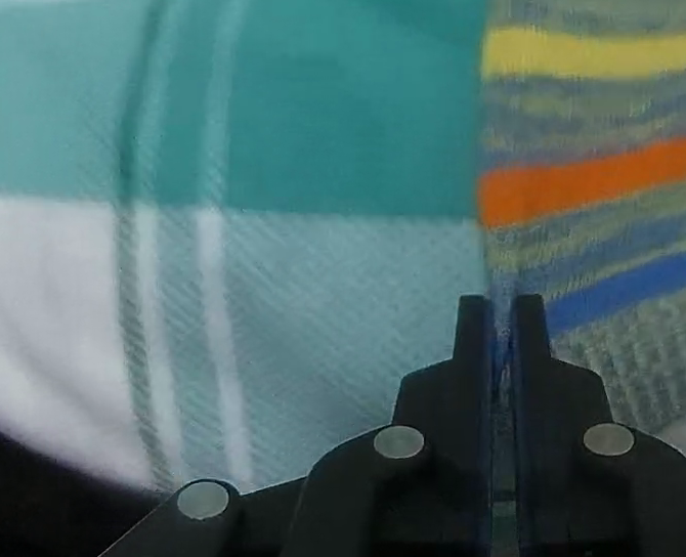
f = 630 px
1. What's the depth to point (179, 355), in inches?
5.0 inches
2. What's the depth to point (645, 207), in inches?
4.6 inches
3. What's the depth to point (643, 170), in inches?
4.6 inches
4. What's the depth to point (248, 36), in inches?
5.5 inches
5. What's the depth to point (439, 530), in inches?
2.9 inches
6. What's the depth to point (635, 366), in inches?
4.4 inches
